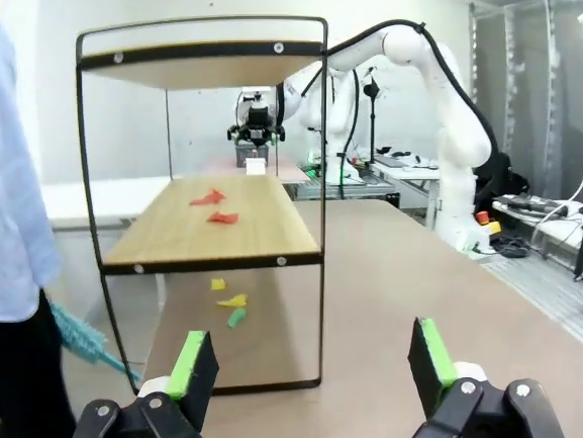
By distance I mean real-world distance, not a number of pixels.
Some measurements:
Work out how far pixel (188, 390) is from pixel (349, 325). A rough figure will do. approximately 16 inches
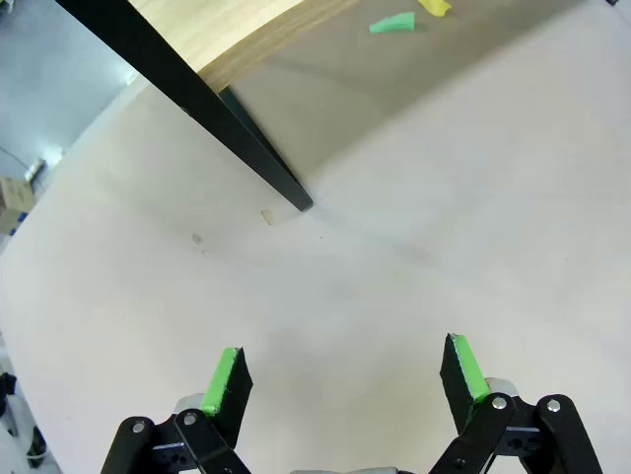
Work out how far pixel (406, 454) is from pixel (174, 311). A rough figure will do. approximately 8 inches
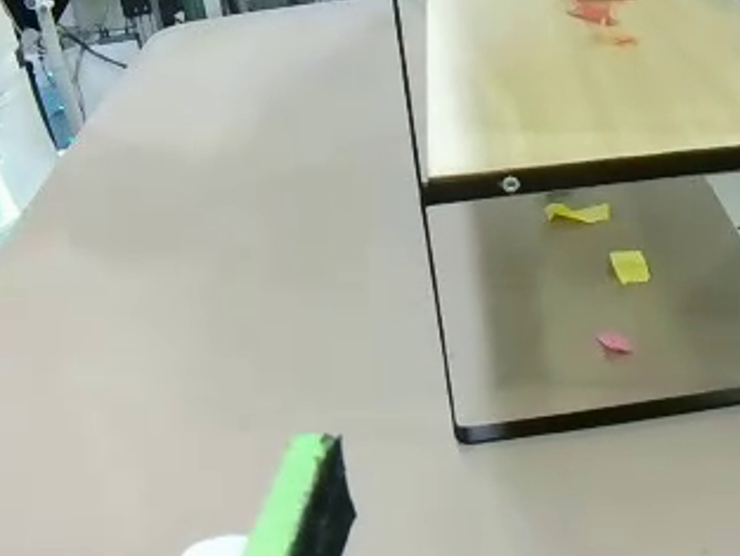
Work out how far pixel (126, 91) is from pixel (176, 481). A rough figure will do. approximately 28 inches
